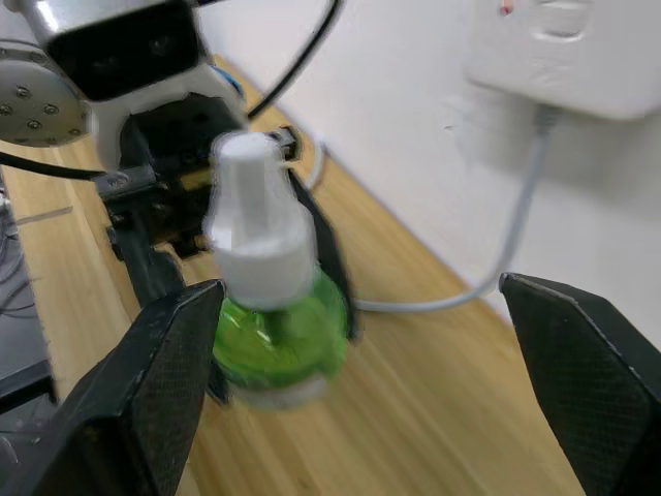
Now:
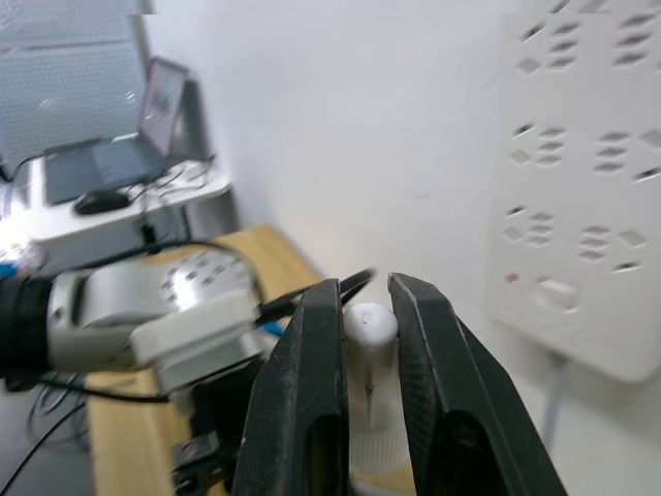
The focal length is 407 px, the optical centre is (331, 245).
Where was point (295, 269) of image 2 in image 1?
hidden
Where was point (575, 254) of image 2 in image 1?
out of view
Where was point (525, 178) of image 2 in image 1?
out of view
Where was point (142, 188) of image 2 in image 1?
hidden
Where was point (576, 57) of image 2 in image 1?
out of view
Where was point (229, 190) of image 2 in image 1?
hidden
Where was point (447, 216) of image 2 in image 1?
out of view
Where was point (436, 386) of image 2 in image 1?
on the gripper
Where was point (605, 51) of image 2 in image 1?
out of view
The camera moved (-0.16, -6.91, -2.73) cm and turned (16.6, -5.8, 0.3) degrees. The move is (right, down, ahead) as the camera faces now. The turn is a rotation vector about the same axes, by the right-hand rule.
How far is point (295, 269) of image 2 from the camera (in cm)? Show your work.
Match in image 1: hidden, so can't triangulate
Depth by eye ≈ 62.7 cm
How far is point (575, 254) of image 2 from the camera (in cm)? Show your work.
Match in image 1: out of view, so can't triangulate
Depth by eye ≈ 18.7 cm
